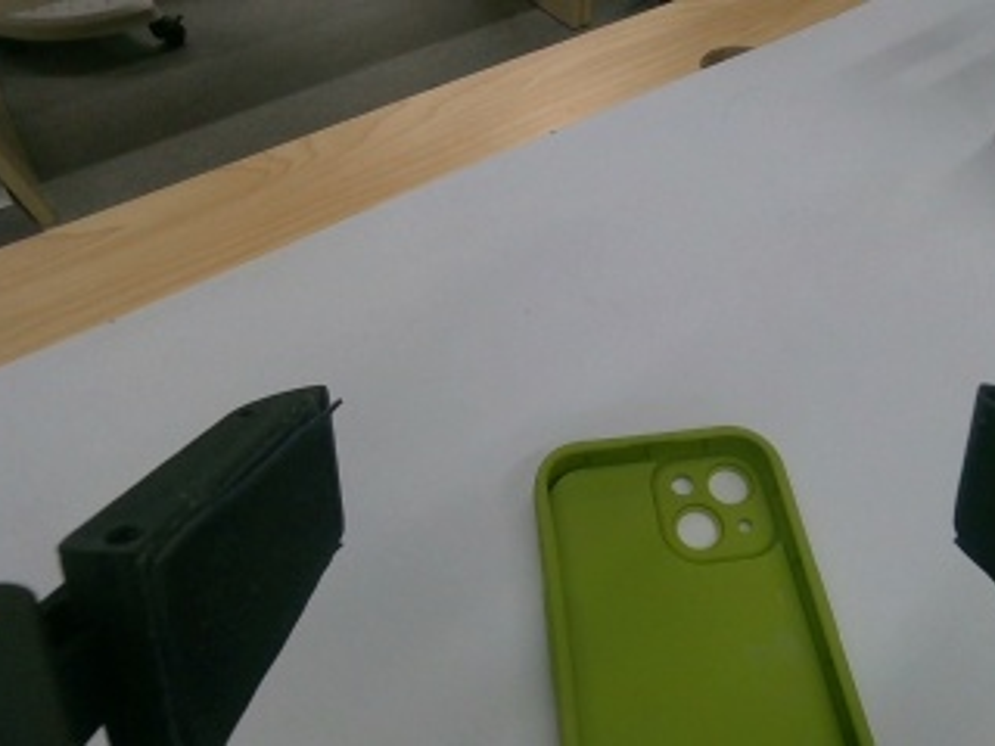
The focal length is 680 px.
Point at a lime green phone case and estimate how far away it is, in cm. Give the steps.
Position in the image: (691, 629)
Opposite edges: (549, 613), (818, 583)
Apparent span = √((818 - 549)² + (613 - 583)²) = 271 px
Real span ≈ 7.4 cm
Depth = focal length · real span / apparent span = 680 · 7.4 / 271 = 18.6 cm
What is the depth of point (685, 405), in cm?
23.1
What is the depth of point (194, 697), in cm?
6.3
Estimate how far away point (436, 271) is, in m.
0.268
